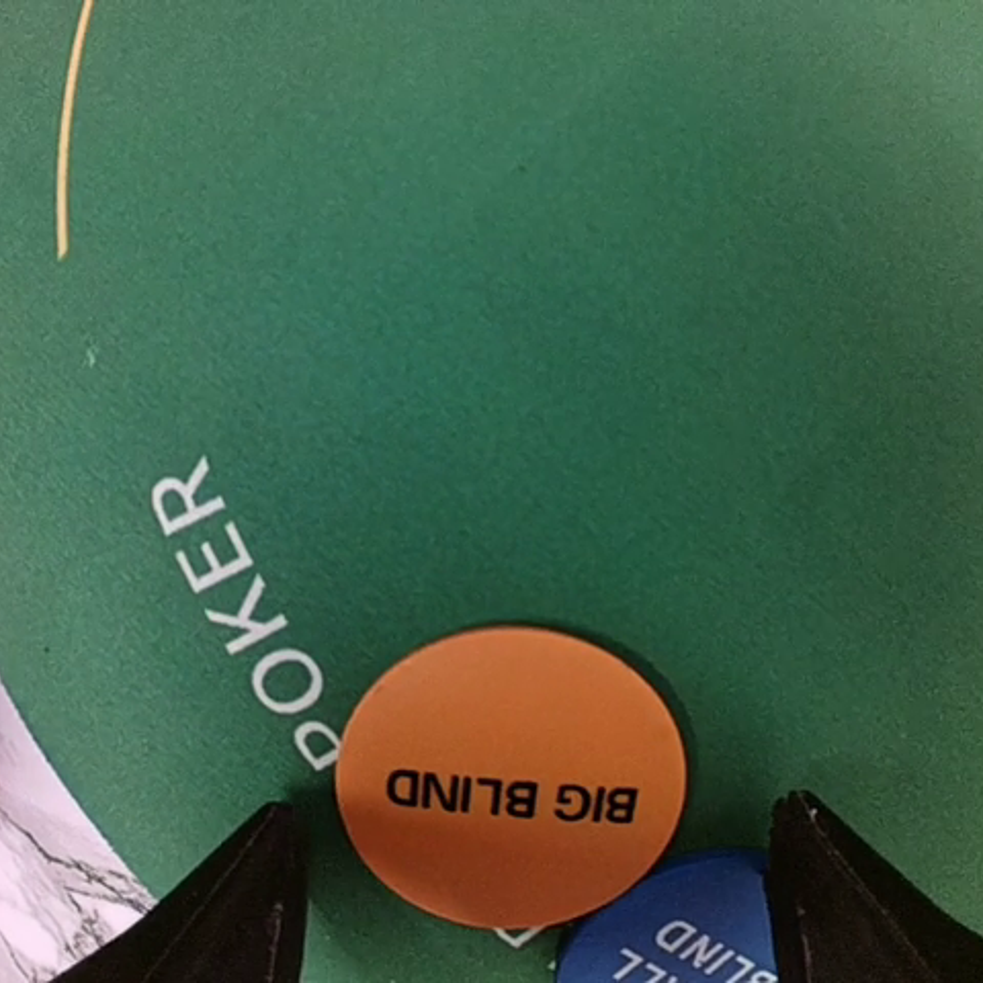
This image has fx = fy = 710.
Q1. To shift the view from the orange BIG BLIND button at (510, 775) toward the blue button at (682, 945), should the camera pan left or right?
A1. right

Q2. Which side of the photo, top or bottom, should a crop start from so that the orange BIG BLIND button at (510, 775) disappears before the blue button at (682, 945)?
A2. top

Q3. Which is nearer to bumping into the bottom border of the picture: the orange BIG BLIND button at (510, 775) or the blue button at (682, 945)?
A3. the blue button

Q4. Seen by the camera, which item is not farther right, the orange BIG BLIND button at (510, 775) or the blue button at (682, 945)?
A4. the orange BIG BLIND button

